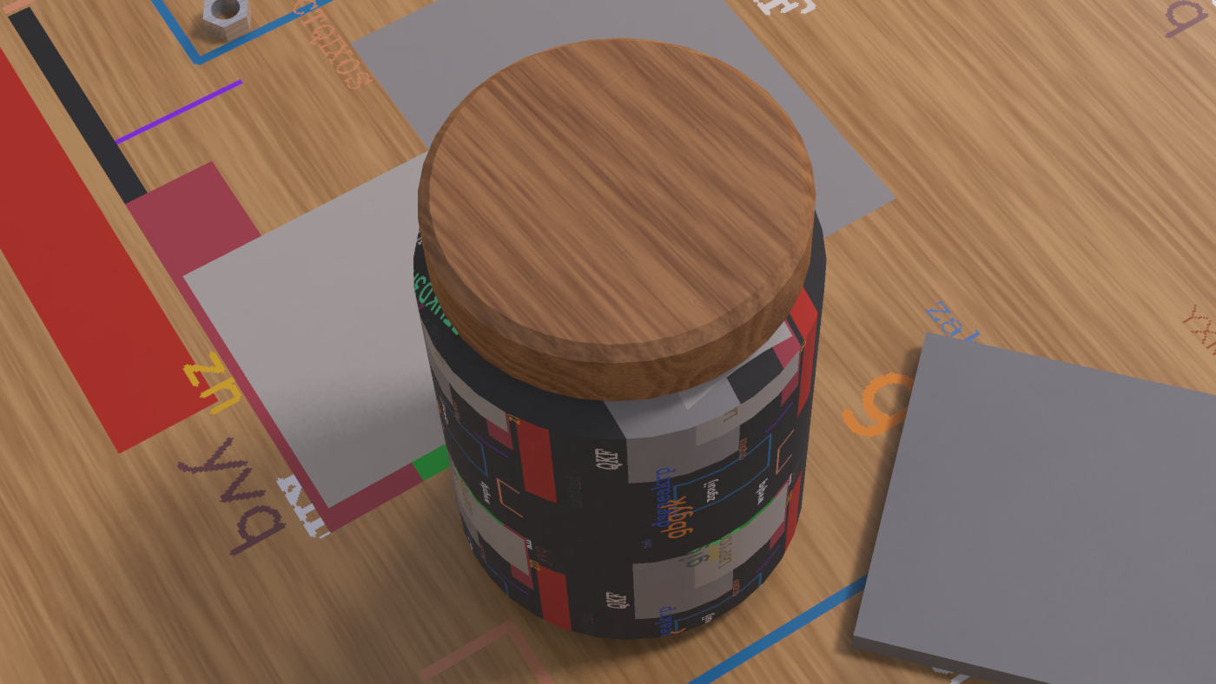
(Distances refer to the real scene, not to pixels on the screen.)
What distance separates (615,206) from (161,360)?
0.143 m

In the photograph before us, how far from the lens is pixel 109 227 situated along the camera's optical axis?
17.33 inches

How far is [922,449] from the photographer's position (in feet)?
1.314

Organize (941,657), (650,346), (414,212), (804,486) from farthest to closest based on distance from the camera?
1. (414,212)
2. (804,486)
3. (941,657)
4. (650,346)

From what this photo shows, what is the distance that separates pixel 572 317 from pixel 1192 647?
14.5 cm

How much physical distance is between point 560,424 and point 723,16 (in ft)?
0.569

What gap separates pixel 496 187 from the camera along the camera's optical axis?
1.042 ft

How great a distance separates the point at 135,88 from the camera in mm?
460

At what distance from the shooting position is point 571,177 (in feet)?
1.044

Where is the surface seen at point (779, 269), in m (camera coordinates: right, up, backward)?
(0.025, 0.011, -0.309)

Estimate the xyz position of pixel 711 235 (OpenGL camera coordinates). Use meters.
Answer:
(0.015, 0.016, -0.312)

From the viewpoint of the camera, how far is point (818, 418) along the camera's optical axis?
411mm

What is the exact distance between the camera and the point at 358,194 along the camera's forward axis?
0.443 metres

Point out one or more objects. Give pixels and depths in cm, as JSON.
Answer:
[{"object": "jar", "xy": [623, 331], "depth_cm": 30.3}]

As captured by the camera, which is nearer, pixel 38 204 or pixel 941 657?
pixel 941 657

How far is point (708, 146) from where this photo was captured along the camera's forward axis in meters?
0.320

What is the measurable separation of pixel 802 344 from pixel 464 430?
2.25 inches

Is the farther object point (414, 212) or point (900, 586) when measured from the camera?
point (414, 212)
